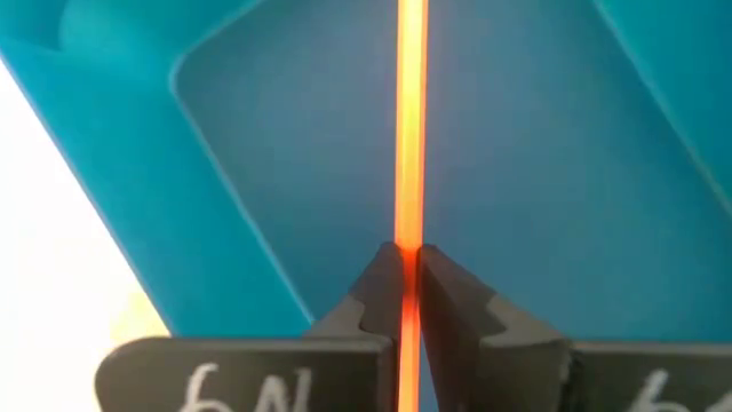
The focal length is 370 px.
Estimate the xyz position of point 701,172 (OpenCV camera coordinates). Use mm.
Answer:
(134, -13, 146)

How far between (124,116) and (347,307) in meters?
0.108

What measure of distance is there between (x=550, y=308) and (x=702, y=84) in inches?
3.87

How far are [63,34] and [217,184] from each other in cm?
6.9

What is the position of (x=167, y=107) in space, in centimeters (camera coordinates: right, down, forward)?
(-8.2, -4.1, 15.3)

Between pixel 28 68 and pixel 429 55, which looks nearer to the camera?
pixel 28 68

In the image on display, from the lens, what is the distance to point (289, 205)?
0.161m

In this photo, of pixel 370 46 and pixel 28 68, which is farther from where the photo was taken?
pixel 370 46

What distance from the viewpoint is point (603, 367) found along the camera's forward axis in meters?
0.035

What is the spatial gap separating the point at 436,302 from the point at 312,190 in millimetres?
98

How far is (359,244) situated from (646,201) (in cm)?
11.9

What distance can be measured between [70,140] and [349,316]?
0.092 metres

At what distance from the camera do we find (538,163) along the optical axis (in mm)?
152

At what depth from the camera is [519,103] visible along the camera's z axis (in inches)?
5.95

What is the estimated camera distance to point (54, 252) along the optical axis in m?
0.172

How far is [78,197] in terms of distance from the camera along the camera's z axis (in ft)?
0.558

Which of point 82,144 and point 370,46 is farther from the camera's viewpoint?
point 370,46

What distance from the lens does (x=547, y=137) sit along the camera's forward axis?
0.495 feet

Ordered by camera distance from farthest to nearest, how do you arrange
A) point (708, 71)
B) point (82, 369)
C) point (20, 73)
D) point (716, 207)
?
1. point (82, 369)
2. point (716, 207)
3. point (708, 71)
4. point (20, 73)

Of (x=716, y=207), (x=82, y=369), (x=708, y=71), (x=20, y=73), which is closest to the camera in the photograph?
(x=20, y=73)

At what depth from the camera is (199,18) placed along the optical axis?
15.3 cm

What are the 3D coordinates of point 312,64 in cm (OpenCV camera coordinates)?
(-2.3, -5.9, 15.7)

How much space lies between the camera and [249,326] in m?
0.124
